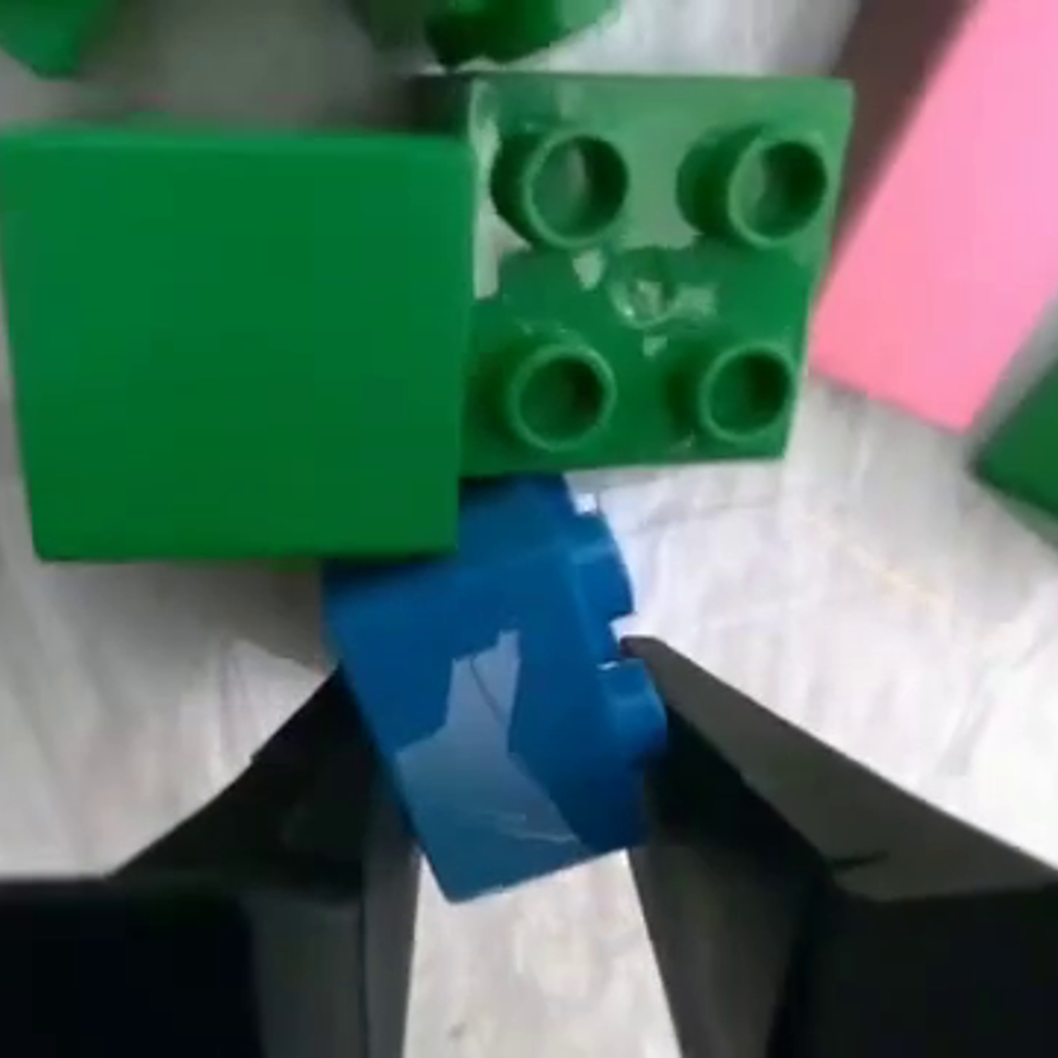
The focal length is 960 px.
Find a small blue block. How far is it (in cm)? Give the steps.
Pixel: (495, 706)
Edge pixels: (367, 730), (618, 647)
Apparent span = √((618 - 367)² + (730 - 647)²) = 264 px
Physical span ≈ 2.2 cm
Distance = focal length × physical span / apparent span = 960 × 2.2 / 264 = 8.0 cm
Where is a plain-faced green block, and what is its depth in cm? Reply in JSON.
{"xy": [236, 336], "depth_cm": 6.4}
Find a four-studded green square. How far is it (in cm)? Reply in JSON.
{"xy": [662, 280], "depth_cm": 7.2}
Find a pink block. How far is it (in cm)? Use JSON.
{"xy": [1012, 204], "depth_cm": 8.1}
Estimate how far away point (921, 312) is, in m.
0.08
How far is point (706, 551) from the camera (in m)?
0.11
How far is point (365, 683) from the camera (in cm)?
7.7
